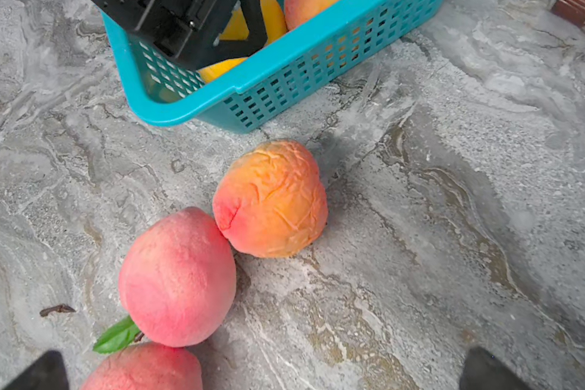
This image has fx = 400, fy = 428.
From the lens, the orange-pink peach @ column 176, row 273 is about 226 mm away.
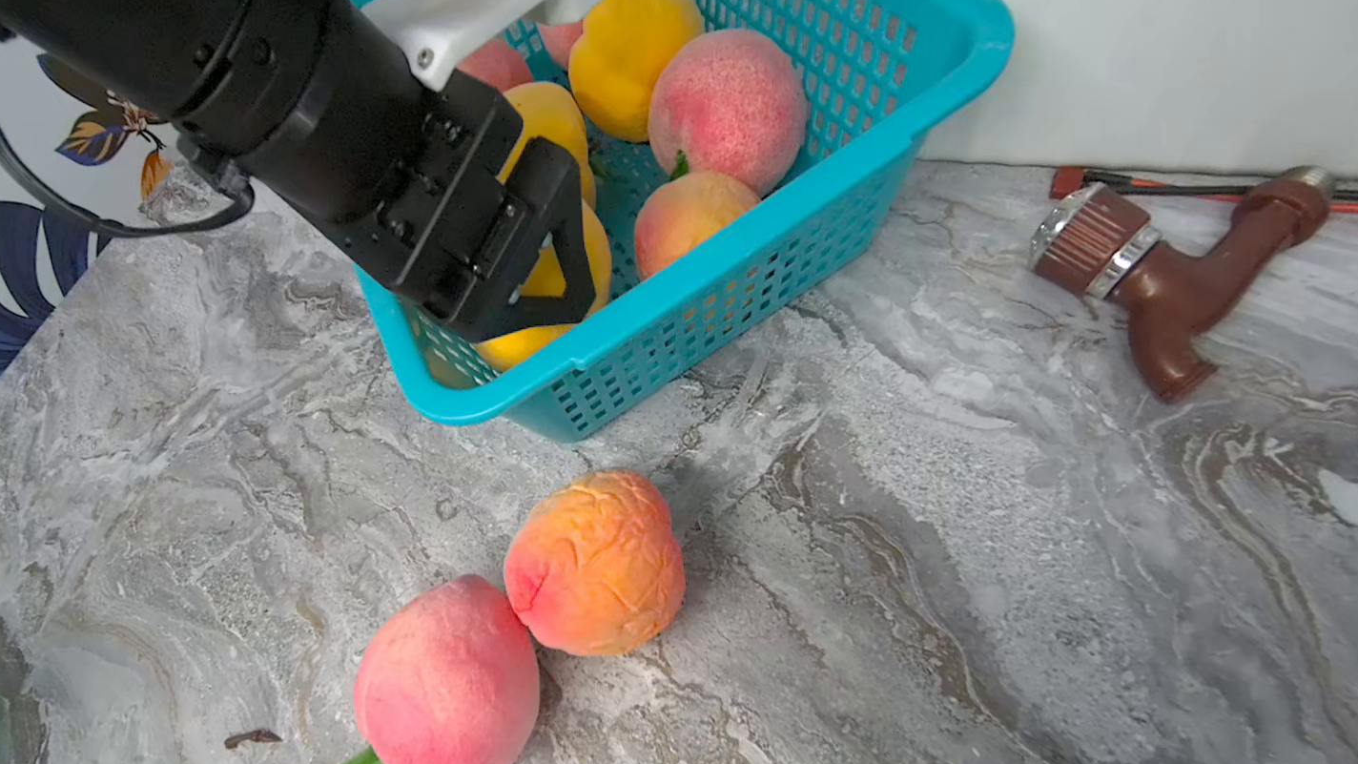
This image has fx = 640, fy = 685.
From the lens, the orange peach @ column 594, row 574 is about 240 mm away.
